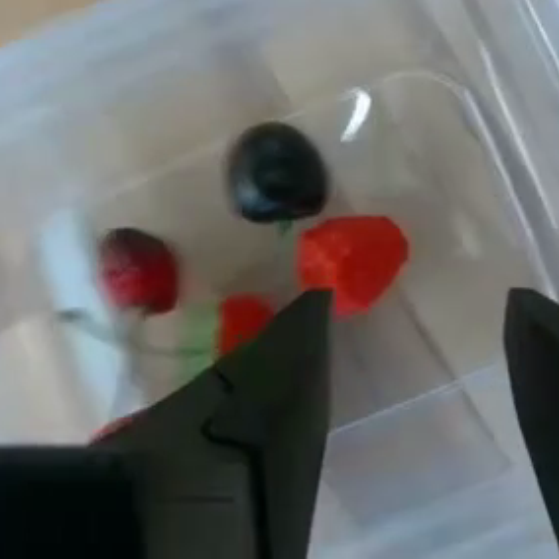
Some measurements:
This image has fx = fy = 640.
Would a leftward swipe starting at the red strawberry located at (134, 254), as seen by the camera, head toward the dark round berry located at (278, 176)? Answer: no
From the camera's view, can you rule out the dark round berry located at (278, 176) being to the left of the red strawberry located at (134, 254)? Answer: yes
